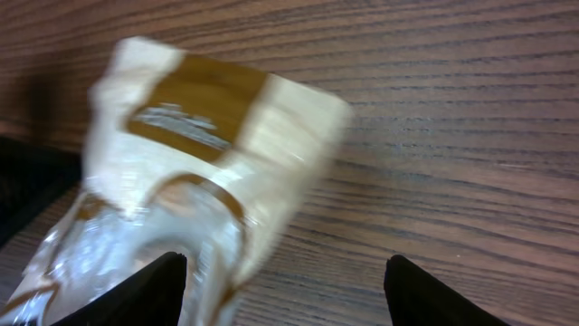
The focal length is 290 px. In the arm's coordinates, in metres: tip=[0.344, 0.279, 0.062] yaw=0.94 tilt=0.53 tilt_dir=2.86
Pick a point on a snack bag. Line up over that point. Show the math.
Snack bag: at (213, 135)
Where the gripper would land: (312, 232)
Offset right in the image: about -0.059 m
Offset up in the image: about 0.056 m
Image right, in the arm's axes = (cos(yaw), sin(yaw)) = (cos(0.94), sin(0.94)) = (0.590, 0.808)
Image up, in the arm's axes = (-sin(yaw), cos(yaw)) = (-0.808, 0.590)
Move = offset right * image right + offset up * image up = -0.059 * (0.590, 0.808) + 0.056 * (-0.808, 0.590) = (-0.080, -0.015) m
Target = tip + move = (0.344, 0.279) + (-0.080, -0.015) = (0.264, 0.264) m
Length of the move = sqrt((-0.080)^2 + (-0.015)^2) = 0.081 m
Already lined up (within 0.02 m)? 0.081 >= 0.02, so no
